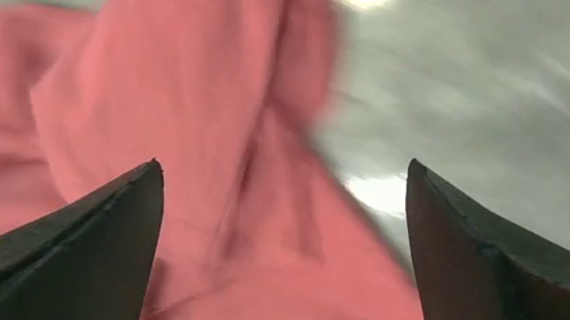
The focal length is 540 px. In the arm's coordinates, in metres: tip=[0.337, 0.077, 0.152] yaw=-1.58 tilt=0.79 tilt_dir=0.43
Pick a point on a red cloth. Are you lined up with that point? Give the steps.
Red cloth: at (282, 315)
Where the gripper would land if lowered vertically: (403, 99)
Error right in the picture ~ -0.071 m
Error up in the picture ~ -0.139 m
Picture right, in the arm's axes = (cos(yaw), sin(yaw)) = (cos(-1.58), sin(-1.58)) = (-0.009, -1.000)
Picture up, in the arm's axes = (-sin(yaw), cos(yaw)) = (1.000, -0.009)
Move = error right * picture right + error up * picture up = -0.071 * (-0.009, -1.000) + (-0.139) * (1.000, -0.009) = (-0.138, 0.072) m
Goal = tip + move = (0.337, 0.077) + (-0.138, 0.072) = (0.199, 0.149) m
Distance to move = sqrt((-0.138)**2 + 0.072**2) = 0.156 m
Lined up (within 0.02 m)? 0.156 >= 0.02, so no
